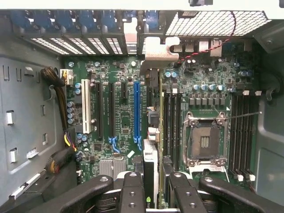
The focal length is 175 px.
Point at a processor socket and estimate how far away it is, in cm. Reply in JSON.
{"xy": [204, 142], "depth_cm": 29.8}
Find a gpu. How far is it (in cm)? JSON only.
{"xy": [150, 160], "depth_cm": 12.9}
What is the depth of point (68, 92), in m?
0.284
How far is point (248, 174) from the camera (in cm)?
29.1
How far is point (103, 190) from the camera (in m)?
0.091
